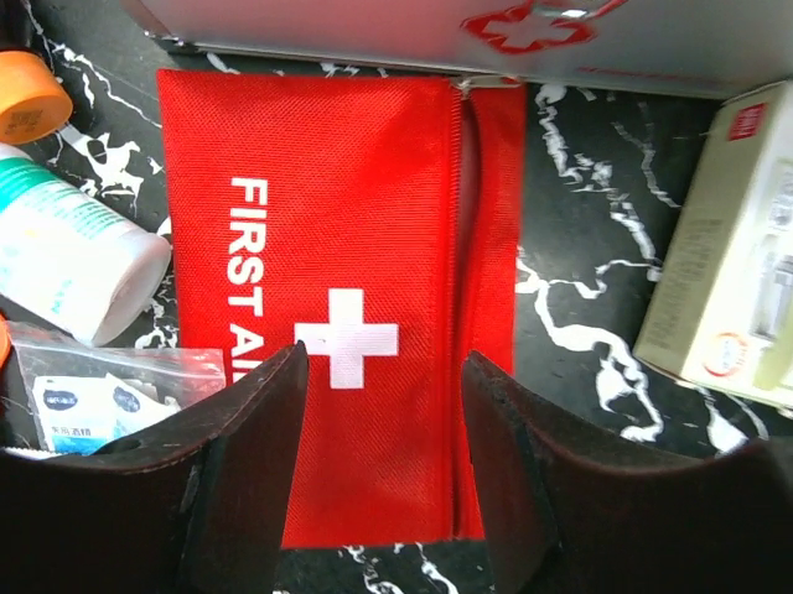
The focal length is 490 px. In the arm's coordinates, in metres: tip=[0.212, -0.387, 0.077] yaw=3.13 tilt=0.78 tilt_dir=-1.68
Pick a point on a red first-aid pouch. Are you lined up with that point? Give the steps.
Red first-aid pouch: pixel (345, 209)
Spot straight below the gripper: (376, 347)
Error right in the picture: about -0.011 m
Error up in the picture: about 0.048 m
Picture right, in the arm's axes = (cos(yaw), sin(yaw)) = (cos(3.13), sin(3.13)) = (-1.000, 0.012)
Picture up, in the arm's axes = (-sin(yaw), cos(yaw)) = (-0.012, -1.000)
Move = error right * picture right + error up * picture up = -0.011 * (-1.000, 0.012) + 0.048 * (-0.012, -1.000) = (0.010, -0.048) m
Target = tip + move = (0.212, -0.387) + (0.010, -0.048) = (0.222, -0.435) m
Length of the move = sqrt(0.010^2 + (-0.048)^2) = 0.049 m
Lined up (within 0.02 m)? 0.049 >= 0.02, so no
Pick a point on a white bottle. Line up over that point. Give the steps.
White bottle: pixel (81, 266)
Spot straight below the gripper: (376, 347)
Error right in the picture: about -0.094 m
Error up in the picture: about 0.029 m
Picture right, in the arm's axes = (cos(yaw), sin(yaw)) = (cos(3.13), sin(3.13)) = (-1.000, 0.012)
Picture up, in the arm's axes = (-sin(yaw), cos(yaw)) = (-0.012, -1.000)
Move = error right * picture right + error up * picture up = -0.094 * (-1.000, 0.012) + 0.029 * (-0.012, -1.000) = (0.094, -0.030) m
Target = tip + move = (0.212, -0.387) + (0.094, -0.030) = (0.306, -0.417) m
Length of the move = sqrt(0.094^2 + (-0.030)^2) = 0.099 m
Already lined up (within 0.02 m)? 0.099 >= 0.02, so no
